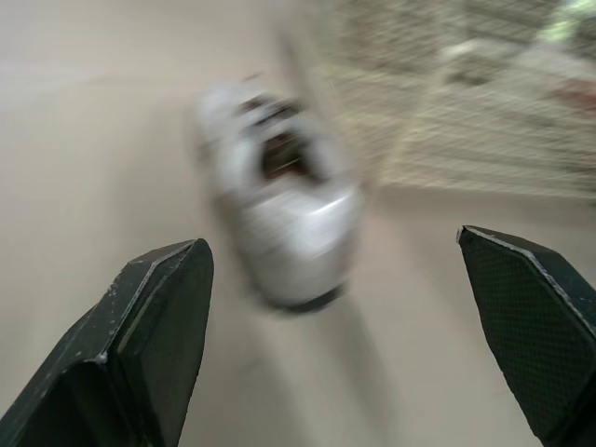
How far from the camera would you say pixel x=477, y=276 is?

9.2 cm.

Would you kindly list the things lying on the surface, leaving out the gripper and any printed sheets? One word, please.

Shoe

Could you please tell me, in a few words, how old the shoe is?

Can't tell from the photo.

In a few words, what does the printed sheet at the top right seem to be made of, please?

It looks like paper.

Check if pixel x=155, y=294 is closer to camera than the grey shoe at x=285, y=209. Answer yes or no.

Yes.

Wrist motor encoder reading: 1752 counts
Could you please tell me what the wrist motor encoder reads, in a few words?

1752 counts

